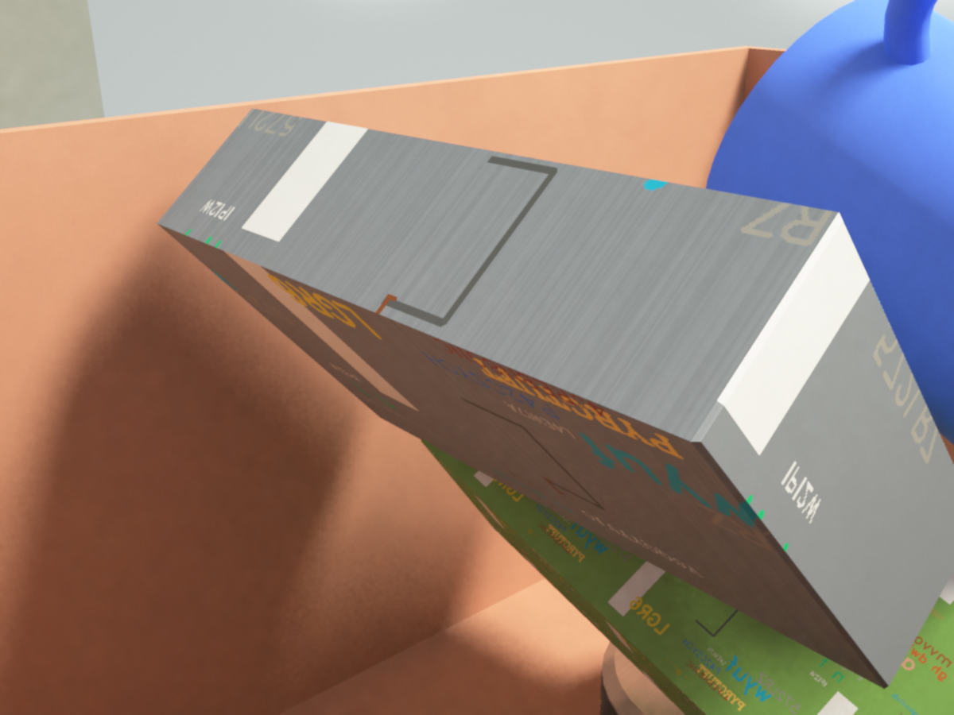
For the surface at (134, 539) versus the box @ (610, 359), closer to the camera is the box @ (610, 359).
The z-distance from the camera to the surface at (670, 423) is 0.138 meters.
Of the surface at (298, 586) and the surface at (74, 647), the one in front from the camera's view is the surface at (74, 647).
Depth-wise, the surface at (254, 589) exceeds the surface at (624, 505) by 0.147 meters.
Judging by eye, the surface at (377, 561) is 0.381 meters from the camera.
